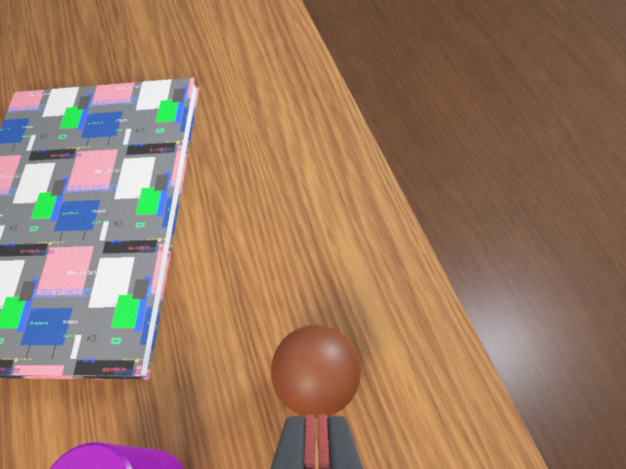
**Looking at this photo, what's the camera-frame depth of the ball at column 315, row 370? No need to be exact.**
216 mm

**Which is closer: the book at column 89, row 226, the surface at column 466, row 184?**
The book at column 89, row 226

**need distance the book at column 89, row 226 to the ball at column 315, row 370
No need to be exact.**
177 mm

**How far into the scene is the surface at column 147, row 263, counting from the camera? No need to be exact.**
288 mm

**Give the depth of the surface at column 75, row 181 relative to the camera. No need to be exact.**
323 mm

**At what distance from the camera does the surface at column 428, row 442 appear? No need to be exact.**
236 mm

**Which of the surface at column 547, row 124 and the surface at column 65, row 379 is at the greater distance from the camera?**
The surface at column 547, row 124

